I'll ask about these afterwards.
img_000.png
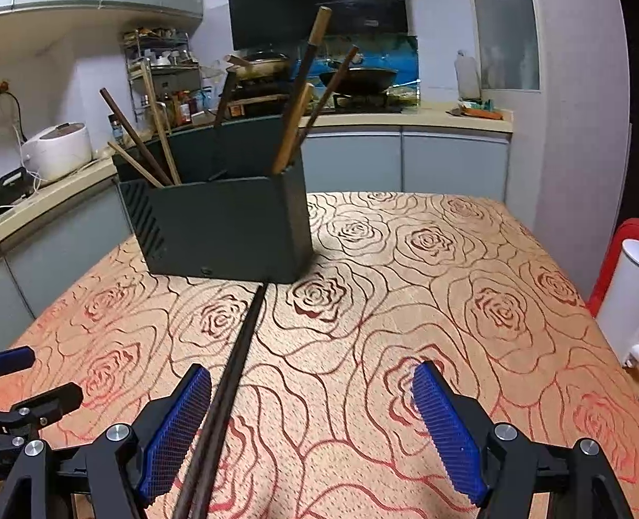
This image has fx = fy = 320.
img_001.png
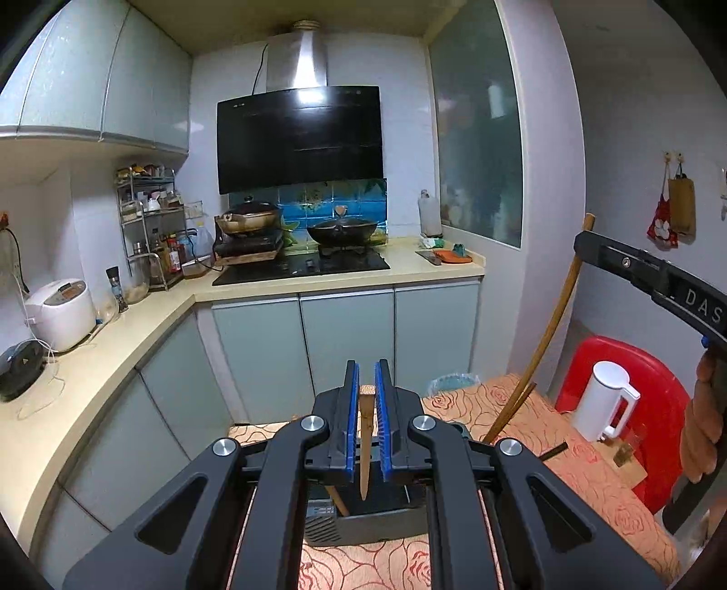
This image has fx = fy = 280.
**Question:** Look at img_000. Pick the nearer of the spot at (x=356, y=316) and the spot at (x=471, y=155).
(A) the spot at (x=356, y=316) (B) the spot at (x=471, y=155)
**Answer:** (A) the spot at (x=356, y=316)

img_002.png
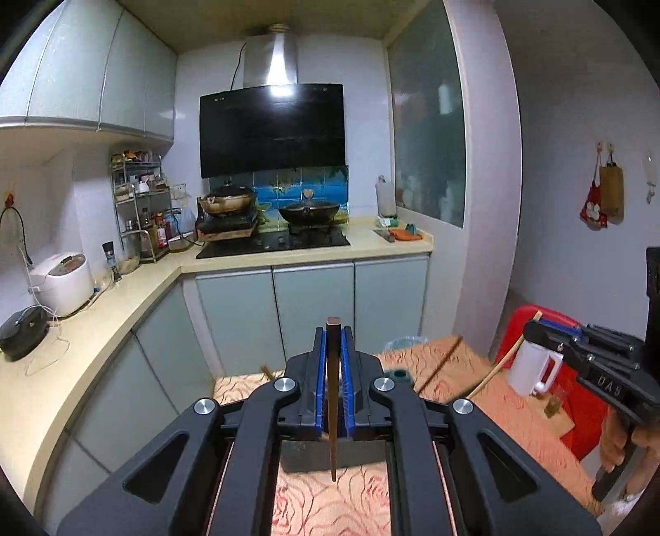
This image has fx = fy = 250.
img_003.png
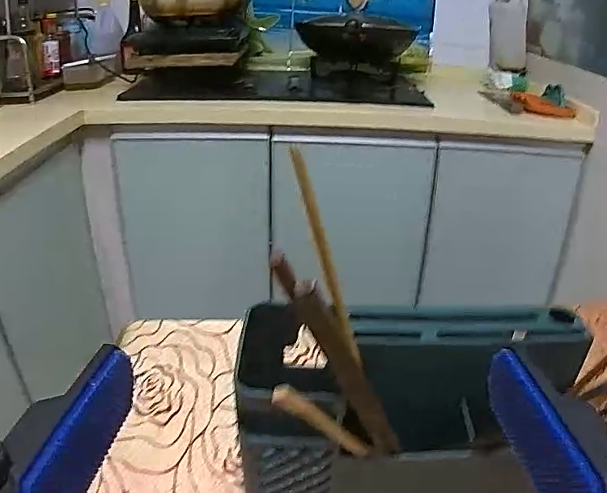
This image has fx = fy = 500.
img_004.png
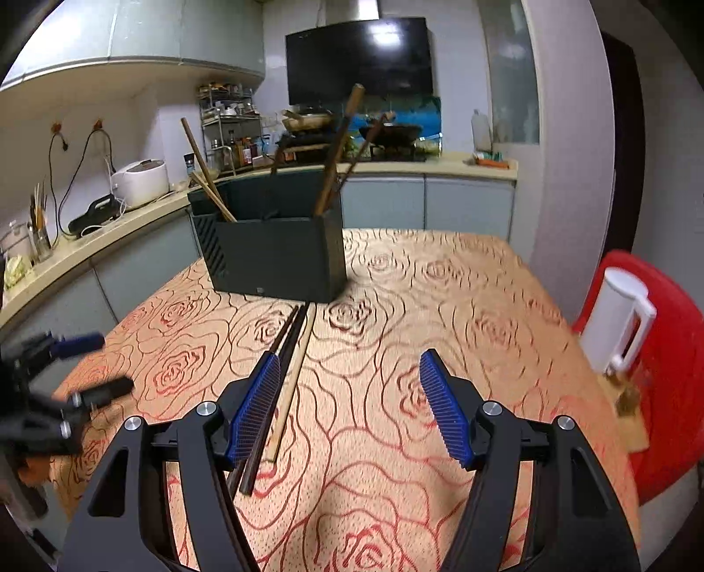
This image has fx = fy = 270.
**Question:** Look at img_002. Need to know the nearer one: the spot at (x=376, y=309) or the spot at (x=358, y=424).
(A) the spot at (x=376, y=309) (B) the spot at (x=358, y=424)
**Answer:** (B) the spot at (x=358, y=424)

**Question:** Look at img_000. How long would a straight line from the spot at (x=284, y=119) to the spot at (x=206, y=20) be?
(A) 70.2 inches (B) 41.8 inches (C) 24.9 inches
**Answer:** (A) 70.2 inches

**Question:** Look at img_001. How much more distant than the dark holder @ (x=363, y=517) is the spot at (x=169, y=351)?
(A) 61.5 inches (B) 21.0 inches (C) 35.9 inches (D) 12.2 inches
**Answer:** (B) 21.0 inches

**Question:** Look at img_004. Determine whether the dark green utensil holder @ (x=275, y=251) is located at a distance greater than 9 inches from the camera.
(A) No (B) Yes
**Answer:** (B) Yes

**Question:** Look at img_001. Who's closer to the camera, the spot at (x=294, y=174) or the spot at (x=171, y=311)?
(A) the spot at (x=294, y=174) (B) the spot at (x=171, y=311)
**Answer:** (B) the spot at (x=171, y=311)

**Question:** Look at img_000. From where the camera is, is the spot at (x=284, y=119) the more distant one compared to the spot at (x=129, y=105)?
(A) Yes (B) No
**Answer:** (B) No

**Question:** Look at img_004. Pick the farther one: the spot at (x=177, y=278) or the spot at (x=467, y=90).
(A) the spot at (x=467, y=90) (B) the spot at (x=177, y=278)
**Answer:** (A) the spot at (x=467, y=90)

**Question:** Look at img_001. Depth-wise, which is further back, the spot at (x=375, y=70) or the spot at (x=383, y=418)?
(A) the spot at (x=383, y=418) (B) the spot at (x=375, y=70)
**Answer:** (B) the spot at (x=375, y=70)

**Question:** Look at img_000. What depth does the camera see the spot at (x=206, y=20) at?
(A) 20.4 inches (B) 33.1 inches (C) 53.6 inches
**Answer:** (C) 53.6 inches

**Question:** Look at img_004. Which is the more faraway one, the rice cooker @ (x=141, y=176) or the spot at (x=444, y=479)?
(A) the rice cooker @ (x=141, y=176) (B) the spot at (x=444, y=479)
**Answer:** (A) the rice cooker @ (x=141, y=176)

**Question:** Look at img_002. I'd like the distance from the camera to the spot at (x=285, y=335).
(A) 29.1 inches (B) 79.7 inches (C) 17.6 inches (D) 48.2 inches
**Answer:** (D) 48.2 inches

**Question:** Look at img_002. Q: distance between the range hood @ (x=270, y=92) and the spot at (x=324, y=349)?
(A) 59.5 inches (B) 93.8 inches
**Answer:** (A) 59.5 inches

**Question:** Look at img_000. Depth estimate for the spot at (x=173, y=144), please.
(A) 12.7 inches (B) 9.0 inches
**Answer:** (A) 12.7 inches

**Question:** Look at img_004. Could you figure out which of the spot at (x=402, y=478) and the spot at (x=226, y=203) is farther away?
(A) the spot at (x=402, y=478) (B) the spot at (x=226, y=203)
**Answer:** (B) the spot at (x=226, y=203)

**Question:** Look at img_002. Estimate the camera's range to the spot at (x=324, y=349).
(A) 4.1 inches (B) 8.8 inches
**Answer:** (A) 4.1 inches

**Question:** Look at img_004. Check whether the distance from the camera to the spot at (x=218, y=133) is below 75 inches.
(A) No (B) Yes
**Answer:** (B) Yes

